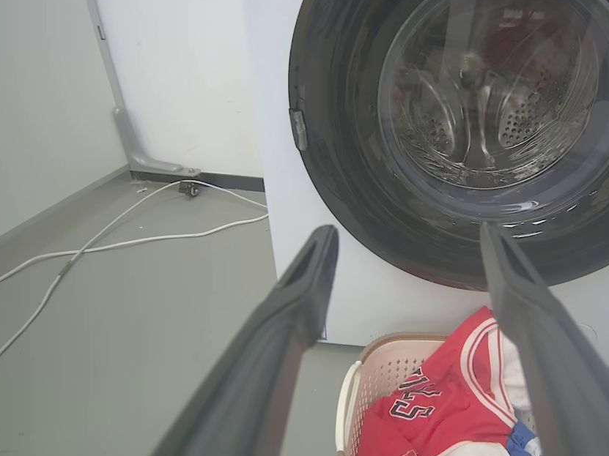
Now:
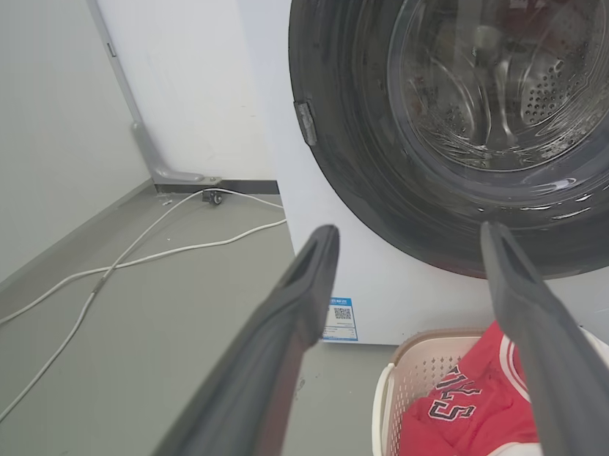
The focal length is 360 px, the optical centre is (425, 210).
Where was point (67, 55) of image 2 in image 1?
[56, 35]
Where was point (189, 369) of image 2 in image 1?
[154, 358]
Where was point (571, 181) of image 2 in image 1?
[534, 204]
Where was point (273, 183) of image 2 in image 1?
[257, 180]
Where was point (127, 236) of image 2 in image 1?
[98, 220]
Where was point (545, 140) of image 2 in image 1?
[518, 163]
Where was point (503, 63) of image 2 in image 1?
[486, 87]
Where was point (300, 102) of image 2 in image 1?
[295, 110]
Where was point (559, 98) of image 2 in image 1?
[534, 124]
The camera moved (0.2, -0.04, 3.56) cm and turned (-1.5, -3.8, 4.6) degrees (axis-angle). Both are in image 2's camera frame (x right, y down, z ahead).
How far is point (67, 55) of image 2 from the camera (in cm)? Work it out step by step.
Same point in image 1: (56, 35)
Lens distortion: too large to triangulate
Estimated depth ≈ 82.2 cm
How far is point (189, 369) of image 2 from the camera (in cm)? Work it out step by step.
Same point in image 1: (154, 358)
Lens distortion: too large to triangulate
Estimated depth ≈ 63.7 cm
